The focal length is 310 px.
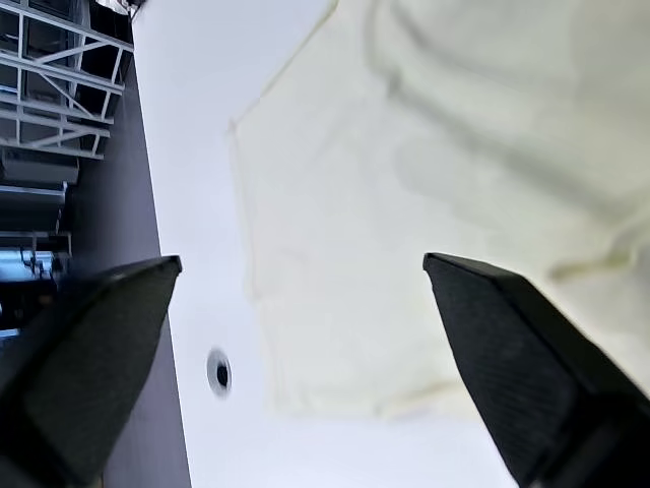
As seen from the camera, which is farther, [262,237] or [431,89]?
[262,237]

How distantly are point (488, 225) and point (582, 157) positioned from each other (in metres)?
0.05

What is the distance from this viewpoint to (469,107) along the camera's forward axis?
0.17 metres

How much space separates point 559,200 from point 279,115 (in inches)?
10.07

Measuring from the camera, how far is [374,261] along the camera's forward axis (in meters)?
0.22

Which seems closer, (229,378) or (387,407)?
(387,407)

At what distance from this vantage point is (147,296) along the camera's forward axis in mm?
79

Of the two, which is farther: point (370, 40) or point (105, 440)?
point (370, 40)

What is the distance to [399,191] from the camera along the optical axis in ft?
0.67

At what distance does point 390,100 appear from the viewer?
0.21 meters

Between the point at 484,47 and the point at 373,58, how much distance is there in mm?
82

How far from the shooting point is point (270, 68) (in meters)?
0.32

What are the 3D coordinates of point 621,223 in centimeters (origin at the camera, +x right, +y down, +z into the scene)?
(11.9, -1.3, 12.2)

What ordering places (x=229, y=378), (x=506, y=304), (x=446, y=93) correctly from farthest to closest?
(x=229, y=378), (x=446, y=93), (x=506, y=304)

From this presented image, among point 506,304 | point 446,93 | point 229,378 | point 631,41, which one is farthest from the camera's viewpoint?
point 229,378

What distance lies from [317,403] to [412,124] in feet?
0.74

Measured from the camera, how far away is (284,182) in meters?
0.30

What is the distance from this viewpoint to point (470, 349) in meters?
0.07

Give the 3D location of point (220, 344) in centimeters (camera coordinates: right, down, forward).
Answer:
(-13.2, 11.3, 39.7)

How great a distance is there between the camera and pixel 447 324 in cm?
8.6

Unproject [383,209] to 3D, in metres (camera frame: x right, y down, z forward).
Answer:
(0.042, -0.033, 0.213)

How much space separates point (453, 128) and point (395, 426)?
188 mm

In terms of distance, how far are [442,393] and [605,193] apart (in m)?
0.13
